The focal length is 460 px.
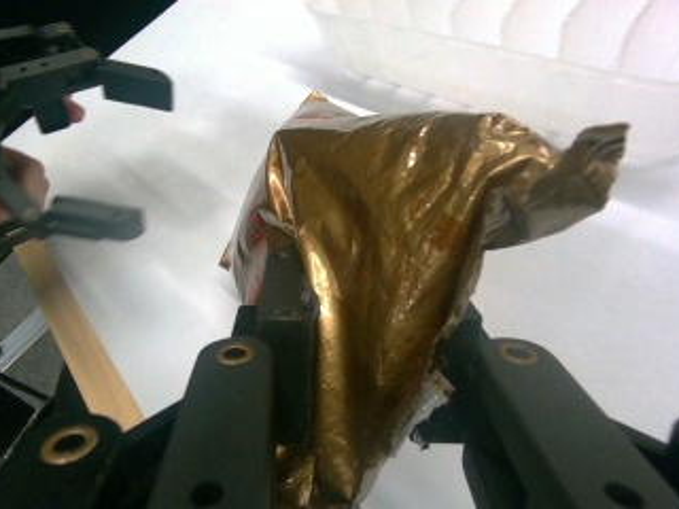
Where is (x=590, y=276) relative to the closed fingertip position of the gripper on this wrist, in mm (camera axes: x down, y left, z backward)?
(3, -104, -87)

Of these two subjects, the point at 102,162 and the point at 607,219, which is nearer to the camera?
the point at 607,219

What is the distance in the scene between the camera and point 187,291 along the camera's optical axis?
0.857 ft

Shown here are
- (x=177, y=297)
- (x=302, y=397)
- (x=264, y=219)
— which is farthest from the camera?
(x=177, y=297)

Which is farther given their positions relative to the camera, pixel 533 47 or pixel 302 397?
pixel 533 47

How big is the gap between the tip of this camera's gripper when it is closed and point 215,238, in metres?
0.181

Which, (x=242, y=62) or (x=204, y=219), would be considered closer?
(x=204, y=219)

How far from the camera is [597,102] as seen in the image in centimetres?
20.0

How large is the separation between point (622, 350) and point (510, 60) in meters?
0.130

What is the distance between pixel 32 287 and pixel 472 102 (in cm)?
31.0

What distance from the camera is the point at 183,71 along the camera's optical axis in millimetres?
382

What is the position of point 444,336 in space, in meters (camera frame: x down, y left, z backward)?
(0.014, -0.018, -0.079)

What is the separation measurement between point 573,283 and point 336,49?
20.4 cm

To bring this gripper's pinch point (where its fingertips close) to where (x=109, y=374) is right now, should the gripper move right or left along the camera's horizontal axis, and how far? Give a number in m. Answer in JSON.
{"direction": "left", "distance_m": 0.130}

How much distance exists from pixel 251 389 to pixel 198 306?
202mm

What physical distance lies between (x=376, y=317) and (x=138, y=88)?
22.9 centimetres

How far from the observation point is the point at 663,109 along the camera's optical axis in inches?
7.20

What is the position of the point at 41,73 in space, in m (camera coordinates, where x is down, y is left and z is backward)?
(-0.093, 0.153, -0.224)

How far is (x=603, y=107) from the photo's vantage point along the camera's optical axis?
0.200m

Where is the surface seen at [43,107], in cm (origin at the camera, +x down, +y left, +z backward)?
(-8.0, 16.0, -23.7)

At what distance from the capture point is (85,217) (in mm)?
202

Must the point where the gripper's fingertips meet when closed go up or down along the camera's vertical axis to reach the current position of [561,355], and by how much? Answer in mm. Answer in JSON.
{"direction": "down", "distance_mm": 33}

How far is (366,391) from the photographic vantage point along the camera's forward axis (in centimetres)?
7.8

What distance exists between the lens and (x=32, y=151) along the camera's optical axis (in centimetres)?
38.9

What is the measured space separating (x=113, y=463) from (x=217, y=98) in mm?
334

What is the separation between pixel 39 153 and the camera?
15.13 inches

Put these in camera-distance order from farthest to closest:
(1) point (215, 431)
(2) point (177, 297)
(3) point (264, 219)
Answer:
1. (2) point (177, 297)
2. (3) point (264, 219)
3. (1) point (215, 431)
